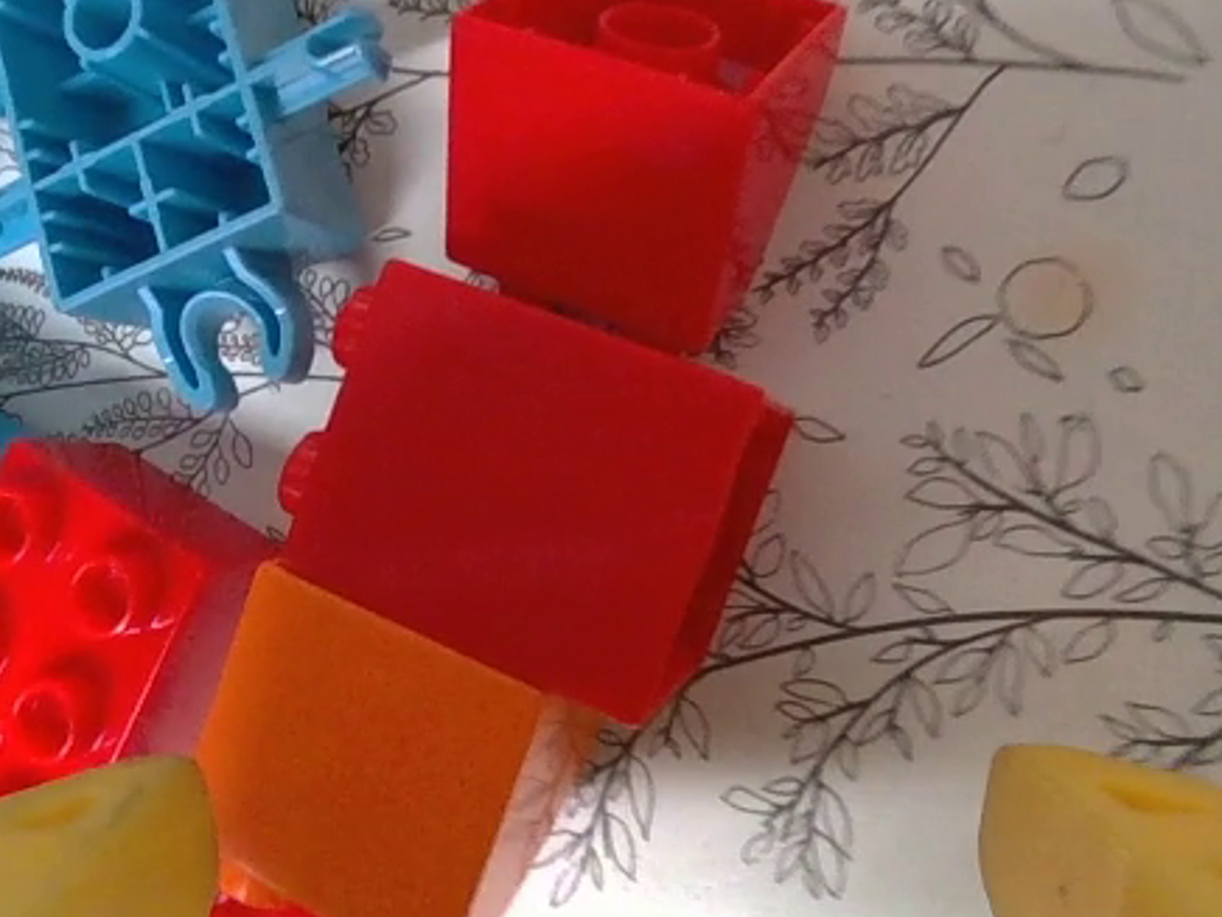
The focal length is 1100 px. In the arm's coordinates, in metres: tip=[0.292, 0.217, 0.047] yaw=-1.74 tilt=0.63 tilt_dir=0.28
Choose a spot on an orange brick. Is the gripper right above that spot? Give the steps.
Orange brick: at (368, 766)
Spot straight below the gripper: (684, 732)
Gap right in the picture ≈ -0.023 m
Gap up in the picture ≈ 0.002 m
Picture right, in the arm's axes = (cos(yaw), sin(yaw)) = (cos(-1.74), sin(-1.74)) = (-0.168, -0.986)
Picture up, in the arm's axes = (-sin(yaw), cos(yaw)) = (0.986, -0.168)
Move = gap right × picture right + gap up × picture up = -0.023 × (-0.168, -0.986) + 0.002 × (0.986, -0.168) = (0.006, 0.022) m
Goal = tip + move = (0.292, 0.217) + (0.006, 0.022) = (0.298, 0.239) m
Length of the move = √(0.006² + 0.022²) = 0.023 m
Lined up (within 0.02 m)? 0.023 ≥ 0.02, so no
